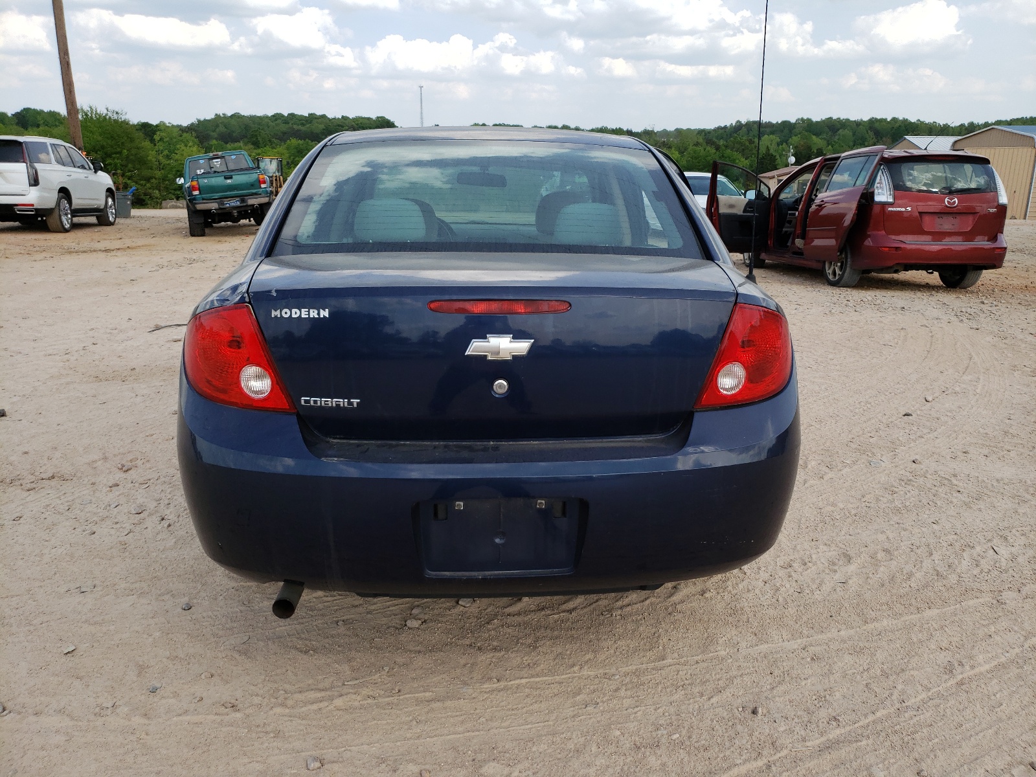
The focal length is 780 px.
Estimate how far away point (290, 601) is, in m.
1.88
